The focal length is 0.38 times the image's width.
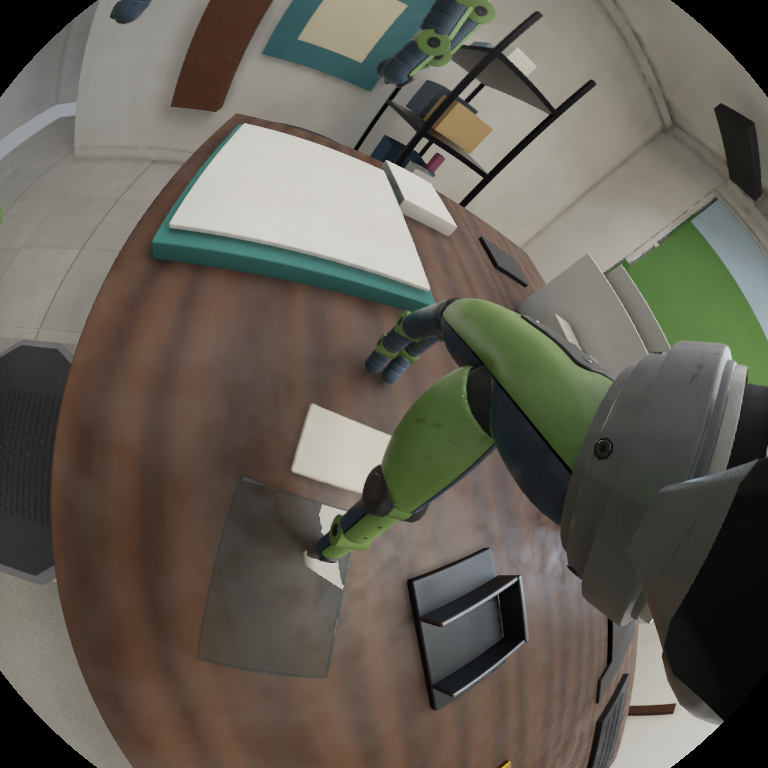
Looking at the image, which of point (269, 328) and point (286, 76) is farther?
point (286, 76)

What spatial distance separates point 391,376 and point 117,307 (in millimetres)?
219

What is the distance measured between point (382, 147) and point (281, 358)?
5.031 ft

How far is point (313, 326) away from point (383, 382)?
0.243 feet

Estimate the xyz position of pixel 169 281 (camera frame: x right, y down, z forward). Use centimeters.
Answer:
(-16.4, -7.8, 16.9)

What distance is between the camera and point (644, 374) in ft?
0.129

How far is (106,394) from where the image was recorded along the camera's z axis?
117 millimetres

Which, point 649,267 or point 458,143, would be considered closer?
point 458,143

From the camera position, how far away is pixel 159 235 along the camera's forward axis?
0.509ft

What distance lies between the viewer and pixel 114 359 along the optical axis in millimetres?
127

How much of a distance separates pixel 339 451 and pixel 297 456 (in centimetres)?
3.0

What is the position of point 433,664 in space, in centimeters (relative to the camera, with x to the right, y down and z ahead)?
(3.6, 20.6, 13.8)

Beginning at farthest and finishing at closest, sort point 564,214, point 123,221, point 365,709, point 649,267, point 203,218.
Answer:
point 564,214, point 649,267, point 123,221, point 203,218, point 365,709

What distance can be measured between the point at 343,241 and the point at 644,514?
0.285 m

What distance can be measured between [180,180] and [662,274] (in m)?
2.631

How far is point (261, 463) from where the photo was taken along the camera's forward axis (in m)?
0.160

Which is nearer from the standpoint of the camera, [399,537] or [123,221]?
[399,537]

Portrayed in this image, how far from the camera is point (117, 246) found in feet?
2.637

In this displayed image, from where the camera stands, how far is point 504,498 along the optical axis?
0.261 m

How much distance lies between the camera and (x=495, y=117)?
1.274m

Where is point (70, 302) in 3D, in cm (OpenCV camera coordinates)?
(-123.4, -32.1, 61.5)

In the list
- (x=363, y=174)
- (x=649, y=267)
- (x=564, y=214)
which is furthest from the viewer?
(x=564, y=214)

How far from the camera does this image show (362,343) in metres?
0.247
